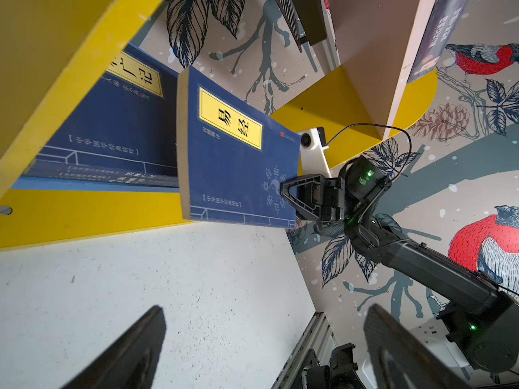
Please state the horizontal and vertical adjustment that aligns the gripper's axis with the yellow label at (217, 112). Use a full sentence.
The sideways and vertical offset from the gripper's axis to the yellow label at (217, 112) is 42 mm left and 56 mm up.
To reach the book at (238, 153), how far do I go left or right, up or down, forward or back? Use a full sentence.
Your fingertips get to the book at (238, 153) if you move the hand 24 mm left, 18 mm up and 158 mm forward.
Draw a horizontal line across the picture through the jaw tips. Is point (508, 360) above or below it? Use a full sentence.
Point (508, 360) appears below the jaw tips in the picture.
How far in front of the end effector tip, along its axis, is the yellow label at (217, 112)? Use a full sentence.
The fingertips would come level with the yellow label at (217, 112) after a forward move of 155 mm.
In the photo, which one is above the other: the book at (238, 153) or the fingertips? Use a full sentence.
The book at (238, 153) appears above the fingertips in the photo.
